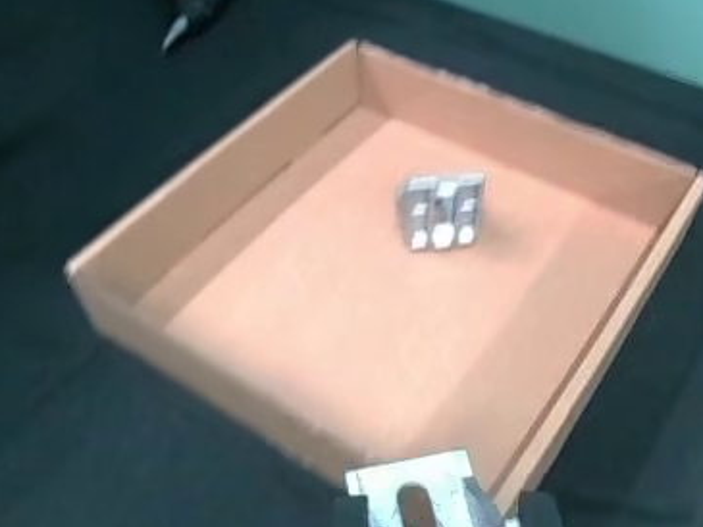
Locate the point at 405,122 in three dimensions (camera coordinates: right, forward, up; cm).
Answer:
(3.1, 42.8, 8.0)

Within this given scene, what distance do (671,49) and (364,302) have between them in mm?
547

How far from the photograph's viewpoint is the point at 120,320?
315 mm

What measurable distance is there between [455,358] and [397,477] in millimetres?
155

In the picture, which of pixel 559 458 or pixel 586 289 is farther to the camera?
pixel 586 289

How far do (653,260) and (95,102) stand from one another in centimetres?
32.8

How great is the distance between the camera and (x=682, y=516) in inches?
10.79

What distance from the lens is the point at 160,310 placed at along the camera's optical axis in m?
0.35

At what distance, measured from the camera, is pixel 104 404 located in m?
0.32

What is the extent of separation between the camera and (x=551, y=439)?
0.25 metres

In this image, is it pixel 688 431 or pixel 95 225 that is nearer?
pixel 688 431

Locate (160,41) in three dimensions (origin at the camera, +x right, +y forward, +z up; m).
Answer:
(-0.123, 0.497, 0.145)

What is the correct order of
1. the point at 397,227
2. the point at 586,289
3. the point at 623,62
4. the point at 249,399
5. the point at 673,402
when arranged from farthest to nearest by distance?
the point at 623,62, the point at 397,227, the point at 586,289, the point at 673,402, the point at 249,399

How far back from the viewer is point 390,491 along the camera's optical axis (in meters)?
0.17

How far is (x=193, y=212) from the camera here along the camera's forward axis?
36.1 cm

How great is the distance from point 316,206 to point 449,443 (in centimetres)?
14.6

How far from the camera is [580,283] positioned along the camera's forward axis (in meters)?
0.35

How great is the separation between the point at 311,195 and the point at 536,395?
0.16 metres

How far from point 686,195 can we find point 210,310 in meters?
0.22

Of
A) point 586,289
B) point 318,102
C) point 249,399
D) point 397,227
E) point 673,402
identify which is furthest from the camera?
point 318,102

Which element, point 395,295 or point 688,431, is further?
point 395,295

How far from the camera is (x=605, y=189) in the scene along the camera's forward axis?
37.3 centimetres

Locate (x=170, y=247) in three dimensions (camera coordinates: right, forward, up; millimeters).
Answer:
(-83, 356, 8)
